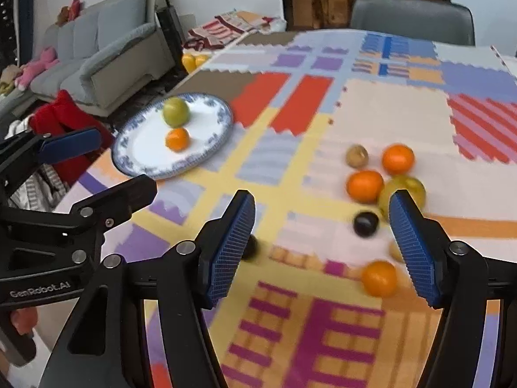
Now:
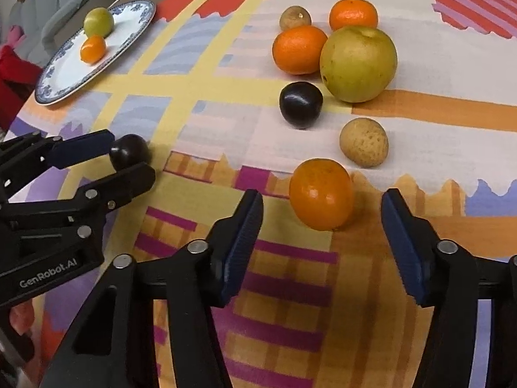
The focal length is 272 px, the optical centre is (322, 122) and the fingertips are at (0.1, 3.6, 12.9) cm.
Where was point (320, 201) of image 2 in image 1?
[379, 281]
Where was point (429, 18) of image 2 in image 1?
[449, 151]
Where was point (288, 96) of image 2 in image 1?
[358, 220]
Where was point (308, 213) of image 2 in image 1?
[371, 288]
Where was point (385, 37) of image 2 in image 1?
[420, 184]
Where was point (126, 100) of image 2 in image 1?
[222, 197]
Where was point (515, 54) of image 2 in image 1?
[509, 178]
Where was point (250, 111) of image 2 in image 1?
[329, 223]
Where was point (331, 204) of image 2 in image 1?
[385, 283]
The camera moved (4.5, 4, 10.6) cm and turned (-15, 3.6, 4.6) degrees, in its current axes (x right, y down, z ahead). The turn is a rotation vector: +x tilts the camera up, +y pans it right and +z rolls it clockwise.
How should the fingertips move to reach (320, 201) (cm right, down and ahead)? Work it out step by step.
Match in image 1: (379, 281)
Lens distortion: too large to triangulate
Estimated depth: about 11.5 cm
Right of the camera: about -0.1 cm
Down from the camera: about 3.5 cm
Offset = (right, down, depth) - fingertips = (-0.1, 3.5, 11.5) - (0.1, 3.6, 12.9) = (-0.2, -0.1, -1.4) cm
Between the fingers? yes
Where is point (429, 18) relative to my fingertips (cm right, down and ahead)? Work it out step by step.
Match in image 1: (449, 151)
Lens distortion: too large to triangulate
Estimated depth: about 24.2 cm
Right of the camera: about 10.7 cm
Down from the camera: about -10.4 cm
Offset = (right, down, depth) - fingertips = (10.7, -10.4, 24.2) - (0.1, 3.6, 12.9) = (10.6, -14.0, 11.3) cm
Between the fingers? no
